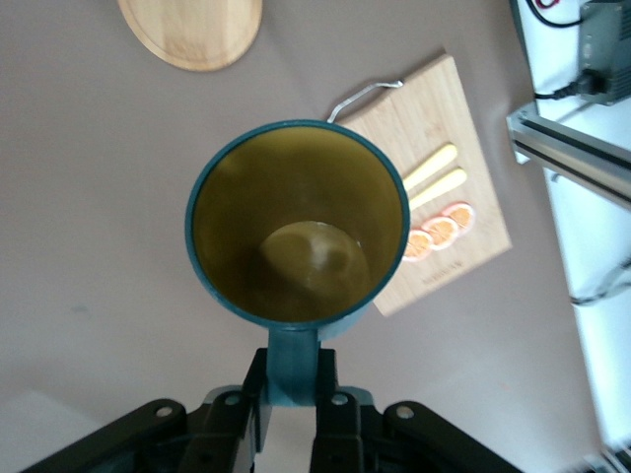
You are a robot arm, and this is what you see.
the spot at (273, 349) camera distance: 5.1 inches
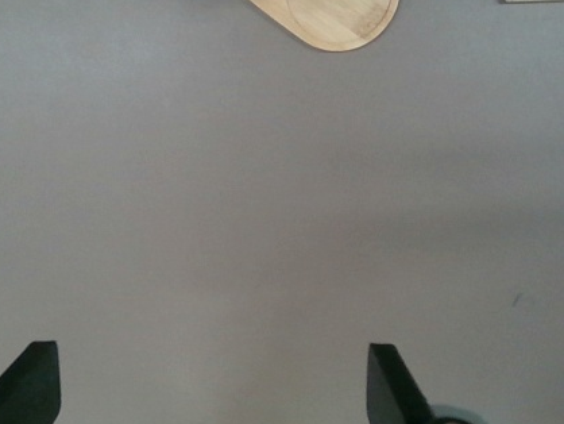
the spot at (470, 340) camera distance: 27.4 inches
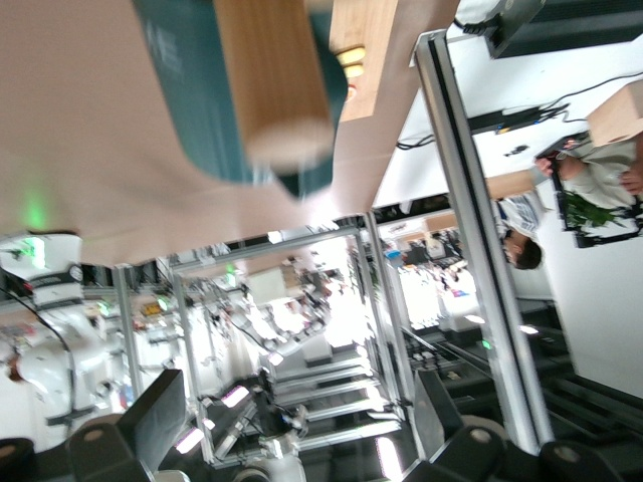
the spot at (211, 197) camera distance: 42.2 inches
